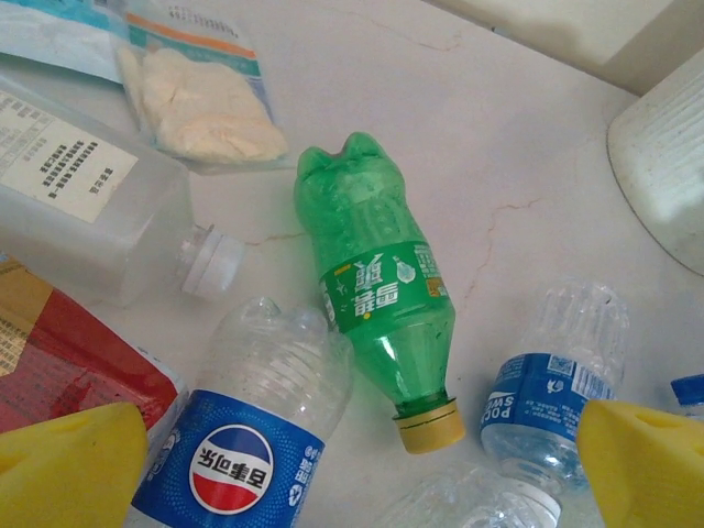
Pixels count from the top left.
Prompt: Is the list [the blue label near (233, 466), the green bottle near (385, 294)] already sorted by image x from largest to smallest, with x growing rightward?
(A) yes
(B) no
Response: B

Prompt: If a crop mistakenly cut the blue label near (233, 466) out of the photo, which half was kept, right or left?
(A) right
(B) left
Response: A

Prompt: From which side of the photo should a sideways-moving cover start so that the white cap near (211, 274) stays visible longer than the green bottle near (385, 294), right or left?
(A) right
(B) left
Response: A

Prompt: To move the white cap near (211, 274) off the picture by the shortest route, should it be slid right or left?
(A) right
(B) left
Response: B

